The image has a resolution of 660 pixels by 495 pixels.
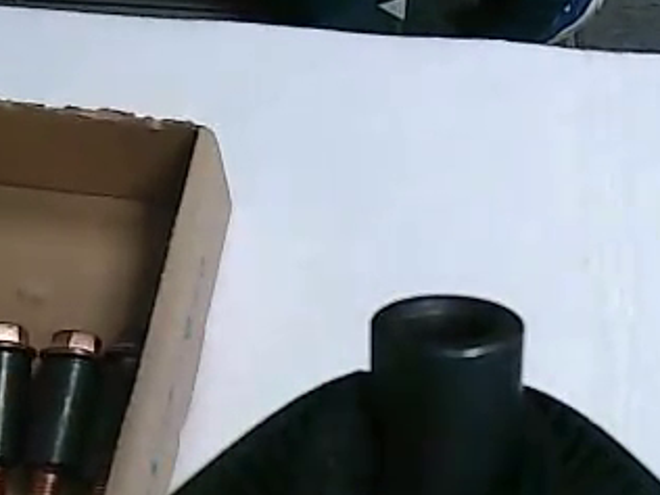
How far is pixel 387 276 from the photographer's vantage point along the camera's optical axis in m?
0.34

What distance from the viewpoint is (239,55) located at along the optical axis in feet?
1.28

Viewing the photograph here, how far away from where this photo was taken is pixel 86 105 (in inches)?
15.00

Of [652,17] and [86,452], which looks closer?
[86,452]

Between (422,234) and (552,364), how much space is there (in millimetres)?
68

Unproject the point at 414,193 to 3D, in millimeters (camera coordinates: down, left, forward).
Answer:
(-21, -32, 357)

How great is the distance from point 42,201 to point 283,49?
0.11 m

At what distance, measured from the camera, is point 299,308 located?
0.34 meters

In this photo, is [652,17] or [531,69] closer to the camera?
[531,69]

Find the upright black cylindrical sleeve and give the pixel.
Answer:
(443, 381)

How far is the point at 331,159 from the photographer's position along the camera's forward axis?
36.6 centimetres

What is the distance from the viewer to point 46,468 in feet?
1.00

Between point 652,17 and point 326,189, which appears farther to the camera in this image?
point 652,17

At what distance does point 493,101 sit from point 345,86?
60mm

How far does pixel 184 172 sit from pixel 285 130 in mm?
50

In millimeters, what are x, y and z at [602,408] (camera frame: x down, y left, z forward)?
(55, -93, 312)

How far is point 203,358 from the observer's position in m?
0.33

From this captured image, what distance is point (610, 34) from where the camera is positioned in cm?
122.3
